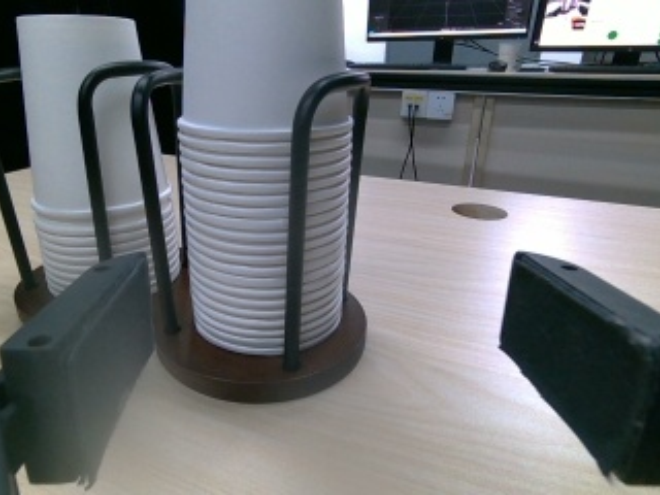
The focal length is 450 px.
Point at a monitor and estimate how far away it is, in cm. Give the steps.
Position in the image: (444, 21)
Opposite edges: (368, 31), (526, 31)
Size in the image = 526 - 368 = 158 px
Actual size ≈ 60.7 cm
Distance = focal length · actual size / size in the image = 450 · 60.7 / 158 = 172.9 cm
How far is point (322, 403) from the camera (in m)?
0.19
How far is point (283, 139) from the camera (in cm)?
16.3
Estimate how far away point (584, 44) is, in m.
1.55
